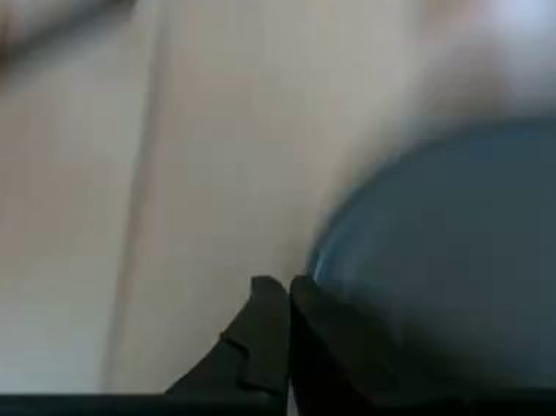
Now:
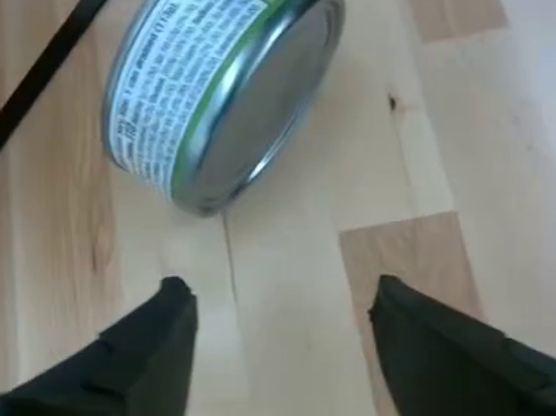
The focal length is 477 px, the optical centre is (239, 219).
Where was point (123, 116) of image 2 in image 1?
moved
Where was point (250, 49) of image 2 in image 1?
moved
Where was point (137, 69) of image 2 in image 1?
moved
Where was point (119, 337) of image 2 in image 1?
on the gripper
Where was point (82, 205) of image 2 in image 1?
out of view
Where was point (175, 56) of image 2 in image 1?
moved
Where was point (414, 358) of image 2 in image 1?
on the gripper
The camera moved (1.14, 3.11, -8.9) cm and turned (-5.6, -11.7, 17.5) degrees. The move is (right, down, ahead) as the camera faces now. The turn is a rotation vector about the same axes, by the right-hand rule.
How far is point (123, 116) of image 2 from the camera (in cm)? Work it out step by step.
Match in image 1: it moved, so can't triangulate
Depth by eye ≈ 13.1 cm
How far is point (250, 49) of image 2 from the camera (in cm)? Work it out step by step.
Match in image 1: it moved, so can't triangulate
Depth by eye ≈ 12.0 cm
